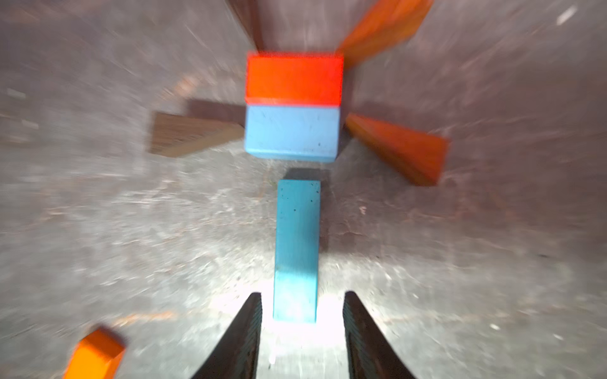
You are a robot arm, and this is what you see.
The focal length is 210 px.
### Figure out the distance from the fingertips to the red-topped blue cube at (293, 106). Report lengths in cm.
It measures 10.2cm.

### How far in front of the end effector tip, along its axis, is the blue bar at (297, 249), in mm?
Close to 48mm.

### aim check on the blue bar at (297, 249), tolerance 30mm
Yep.

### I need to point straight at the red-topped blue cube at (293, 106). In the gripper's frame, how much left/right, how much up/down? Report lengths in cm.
It's 0.5cm left and 7.0cm up in the gripper's frame.

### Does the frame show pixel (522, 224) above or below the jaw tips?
Pixel (522, 224) appears above the jaw tips in the frame.

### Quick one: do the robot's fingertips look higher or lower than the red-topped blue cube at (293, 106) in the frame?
In the frame, the robot's fingertips appear lower than the red-topped blue cube at (293, 106).

